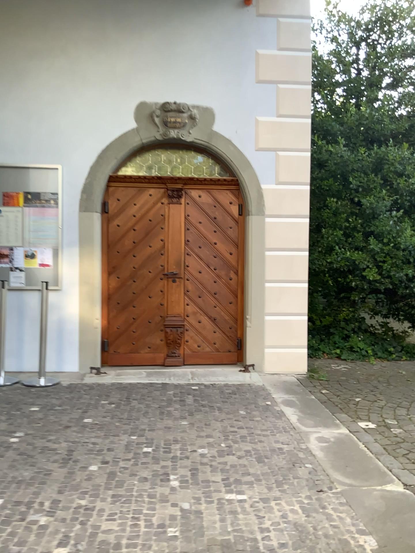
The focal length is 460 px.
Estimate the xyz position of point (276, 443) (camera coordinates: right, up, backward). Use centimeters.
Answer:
(49, -121, -322)

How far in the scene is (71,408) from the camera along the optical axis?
12.3 feet

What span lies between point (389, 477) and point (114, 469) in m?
1.65

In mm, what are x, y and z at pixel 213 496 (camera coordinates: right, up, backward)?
(39, -1208, -2451)

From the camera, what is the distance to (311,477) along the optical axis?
2.73 m

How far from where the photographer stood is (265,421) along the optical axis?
363 centimetres

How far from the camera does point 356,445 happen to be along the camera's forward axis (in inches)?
127

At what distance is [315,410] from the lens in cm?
392

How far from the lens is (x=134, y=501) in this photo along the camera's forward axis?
2.38 metres

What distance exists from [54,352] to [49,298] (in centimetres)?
55

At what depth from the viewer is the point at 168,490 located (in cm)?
250

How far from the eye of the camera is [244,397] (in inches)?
166

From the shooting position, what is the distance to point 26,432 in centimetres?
324

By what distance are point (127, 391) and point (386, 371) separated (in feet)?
8.78

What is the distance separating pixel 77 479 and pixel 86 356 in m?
2.38

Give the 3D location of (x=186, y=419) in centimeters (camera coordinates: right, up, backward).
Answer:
(-16, -117, -361)
